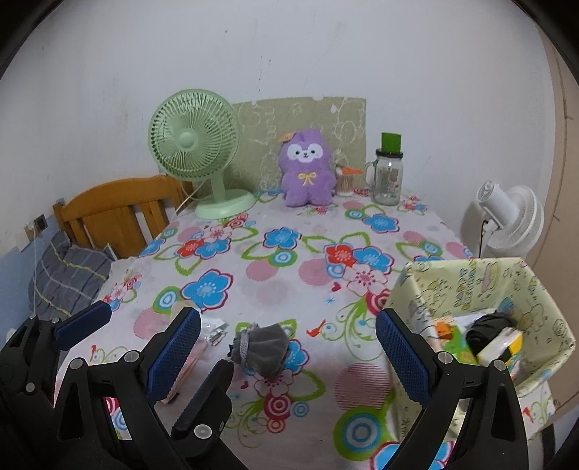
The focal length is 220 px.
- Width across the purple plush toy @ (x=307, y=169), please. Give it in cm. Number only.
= 13.3
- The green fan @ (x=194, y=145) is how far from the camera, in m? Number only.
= 0.399
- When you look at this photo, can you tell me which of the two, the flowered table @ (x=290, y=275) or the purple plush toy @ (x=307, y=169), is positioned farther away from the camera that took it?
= purple plush toy
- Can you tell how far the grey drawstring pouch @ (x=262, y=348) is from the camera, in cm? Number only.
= 20.0
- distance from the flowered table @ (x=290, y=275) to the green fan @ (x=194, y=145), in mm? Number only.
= 328
